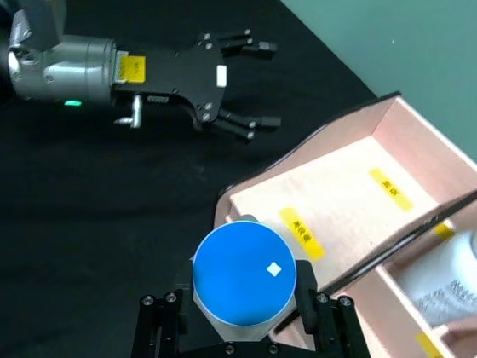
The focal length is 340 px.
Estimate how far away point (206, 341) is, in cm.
29.7
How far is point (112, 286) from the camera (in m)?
0.317
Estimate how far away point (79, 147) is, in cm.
40.8
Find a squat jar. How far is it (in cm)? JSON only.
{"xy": [244, 279], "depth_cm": 15.3}
